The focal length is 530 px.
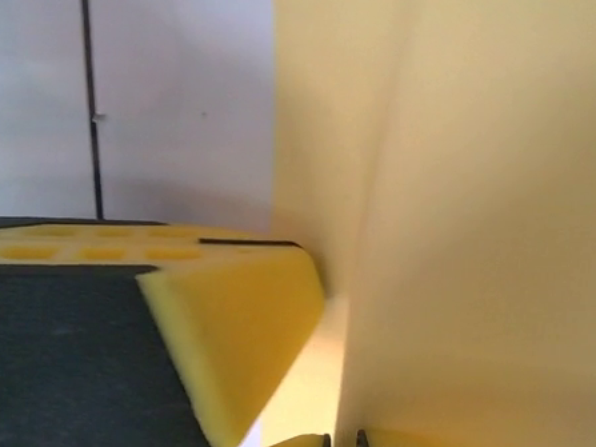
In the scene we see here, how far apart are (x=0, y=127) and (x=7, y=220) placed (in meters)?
0.080

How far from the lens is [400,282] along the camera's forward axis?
0.325 ft

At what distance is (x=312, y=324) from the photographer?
108 mm

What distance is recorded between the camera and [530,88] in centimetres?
8.0

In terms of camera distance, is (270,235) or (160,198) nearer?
(270,235)

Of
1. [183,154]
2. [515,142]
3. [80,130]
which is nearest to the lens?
[515,142]

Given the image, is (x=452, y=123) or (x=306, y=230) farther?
(x=306, y=230)

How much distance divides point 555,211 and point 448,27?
0.114ft

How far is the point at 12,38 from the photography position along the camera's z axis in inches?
6.88

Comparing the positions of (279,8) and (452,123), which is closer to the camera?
(452,123)

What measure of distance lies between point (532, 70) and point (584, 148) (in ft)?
0.047

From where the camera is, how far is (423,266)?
96 millimetres

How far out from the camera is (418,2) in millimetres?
90

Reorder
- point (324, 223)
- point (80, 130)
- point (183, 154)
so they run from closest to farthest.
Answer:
point (324, 223) → point (183, 154) → point (80, 130)

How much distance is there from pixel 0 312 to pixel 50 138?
108mm

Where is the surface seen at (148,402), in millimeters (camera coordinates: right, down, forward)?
(-24, 28, 83)

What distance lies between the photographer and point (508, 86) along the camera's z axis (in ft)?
0.270

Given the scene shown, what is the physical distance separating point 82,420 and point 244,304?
31 millimetres

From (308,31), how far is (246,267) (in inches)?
1.94

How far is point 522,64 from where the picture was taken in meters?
0.081

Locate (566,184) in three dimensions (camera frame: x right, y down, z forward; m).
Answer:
(0.041, -0.006, 0.078)

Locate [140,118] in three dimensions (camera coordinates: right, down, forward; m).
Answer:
(-0.041, -0.027, 0.143)

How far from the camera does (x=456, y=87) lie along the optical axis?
8.8 centimetres
